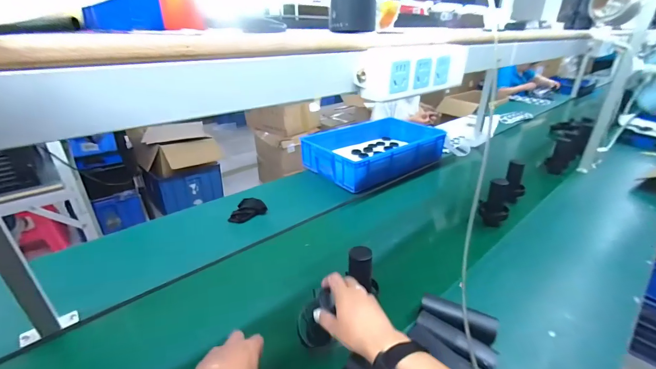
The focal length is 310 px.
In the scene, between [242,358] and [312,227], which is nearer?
[242,358]

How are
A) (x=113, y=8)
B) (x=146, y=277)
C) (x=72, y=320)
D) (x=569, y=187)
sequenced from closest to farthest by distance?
(x=113, y=8) → (x=72, y=320) → (x=146, y=277) → (x=569, y=187)

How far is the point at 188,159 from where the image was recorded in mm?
2395

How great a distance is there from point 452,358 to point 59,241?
2.486 m

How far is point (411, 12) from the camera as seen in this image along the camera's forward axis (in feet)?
2.723

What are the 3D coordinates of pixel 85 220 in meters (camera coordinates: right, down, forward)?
(-1.057, 0.158, 1.391)

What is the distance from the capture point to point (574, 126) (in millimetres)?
1924

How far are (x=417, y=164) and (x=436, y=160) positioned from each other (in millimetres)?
143

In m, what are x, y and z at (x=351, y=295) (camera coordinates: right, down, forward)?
(0.036, 0.168, 0.470)

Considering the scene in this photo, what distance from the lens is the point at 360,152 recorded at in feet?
5.301

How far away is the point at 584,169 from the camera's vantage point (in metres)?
1.496

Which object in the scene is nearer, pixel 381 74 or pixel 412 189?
pixel 381 74

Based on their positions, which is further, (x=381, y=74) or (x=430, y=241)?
(x=430, y=241)

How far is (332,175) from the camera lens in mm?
1347

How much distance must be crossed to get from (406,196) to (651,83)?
1.318m

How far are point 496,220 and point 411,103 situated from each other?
1096mm

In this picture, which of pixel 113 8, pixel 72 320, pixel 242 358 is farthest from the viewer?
pixel 72 320

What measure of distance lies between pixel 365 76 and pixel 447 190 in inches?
69.09

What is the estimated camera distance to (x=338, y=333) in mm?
453

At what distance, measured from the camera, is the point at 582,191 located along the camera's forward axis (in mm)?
1528

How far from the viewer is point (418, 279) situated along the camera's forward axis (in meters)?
1.739

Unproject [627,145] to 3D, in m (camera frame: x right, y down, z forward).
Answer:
(1.872, -0.246, 1.905)

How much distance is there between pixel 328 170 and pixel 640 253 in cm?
111.4
